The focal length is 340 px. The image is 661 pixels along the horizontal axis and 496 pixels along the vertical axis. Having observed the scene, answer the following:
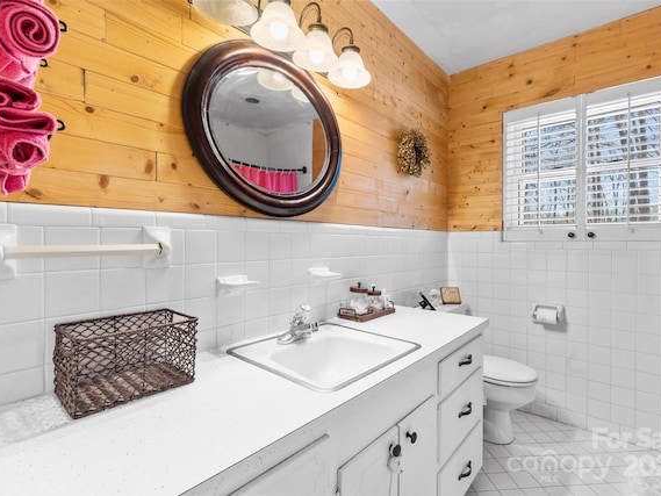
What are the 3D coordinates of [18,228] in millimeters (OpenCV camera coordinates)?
(-752, -48, 843)

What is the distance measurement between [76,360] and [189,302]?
16.0 inches

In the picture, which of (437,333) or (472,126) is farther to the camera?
(472,126)

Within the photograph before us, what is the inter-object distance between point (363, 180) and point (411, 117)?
0.80 metres

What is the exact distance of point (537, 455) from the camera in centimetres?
193

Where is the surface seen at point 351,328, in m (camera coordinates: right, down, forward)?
(0.10, 0.36, 1.53)

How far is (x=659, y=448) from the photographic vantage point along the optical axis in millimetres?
1942

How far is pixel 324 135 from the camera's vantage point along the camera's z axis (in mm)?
1659

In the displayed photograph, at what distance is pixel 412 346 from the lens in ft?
4.06

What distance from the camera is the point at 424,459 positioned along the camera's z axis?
1180mm

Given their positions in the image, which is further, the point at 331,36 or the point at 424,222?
the point at 424,222

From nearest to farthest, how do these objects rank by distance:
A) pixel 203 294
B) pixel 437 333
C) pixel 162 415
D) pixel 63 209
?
pixel 162 415
pixel 63 209
pixel 203 294
pixel 437 333

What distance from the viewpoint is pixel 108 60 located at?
994 mm

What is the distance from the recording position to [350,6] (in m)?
1.88

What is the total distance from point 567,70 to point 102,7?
267cm

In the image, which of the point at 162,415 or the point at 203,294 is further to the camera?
the point at 203,294

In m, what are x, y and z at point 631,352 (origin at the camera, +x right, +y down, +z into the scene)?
(1.86, 0.65, 2.05)

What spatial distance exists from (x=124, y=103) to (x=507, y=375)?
2214 millimetres

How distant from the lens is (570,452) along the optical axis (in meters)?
1.96

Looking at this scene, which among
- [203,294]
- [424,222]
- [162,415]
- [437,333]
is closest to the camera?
[162,415]

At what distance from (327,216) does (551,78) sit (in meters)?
2.00

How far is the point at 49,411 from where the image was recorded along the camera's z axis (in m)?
0.79

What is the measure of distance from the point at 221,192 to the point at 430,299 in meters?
1.65
